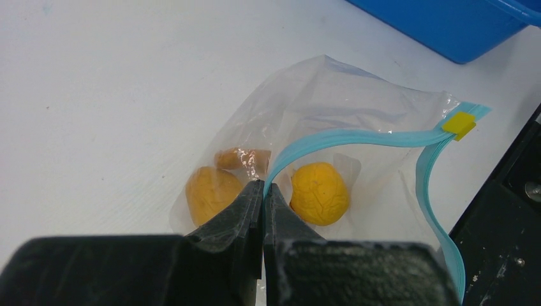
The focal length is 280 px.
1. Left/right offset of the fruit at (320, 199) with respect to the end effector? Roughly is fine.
0.05 m right, roughly.
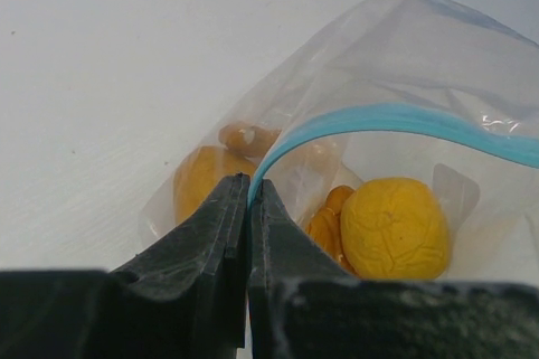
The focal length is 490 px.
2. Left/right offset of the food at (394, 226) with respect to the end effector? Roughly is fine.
0.07 m right, roughly.
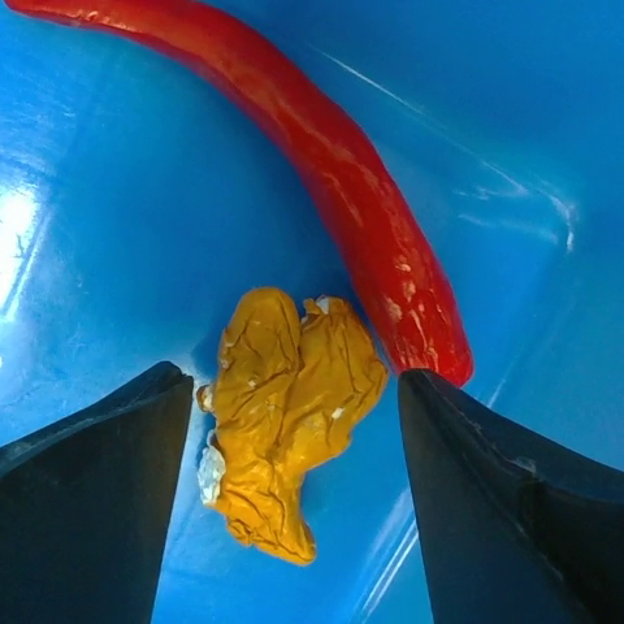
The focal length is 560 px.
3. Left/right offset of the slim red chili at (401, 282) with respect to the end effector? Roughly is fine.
0.03 m right, roughly.
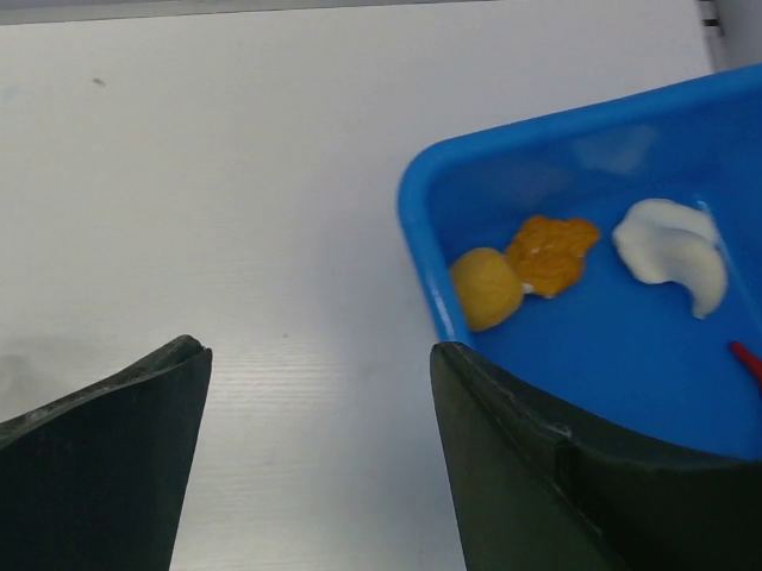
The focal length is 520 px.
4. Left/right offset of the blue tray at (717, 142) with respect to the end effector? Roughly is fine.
0.29 m right, roughly.
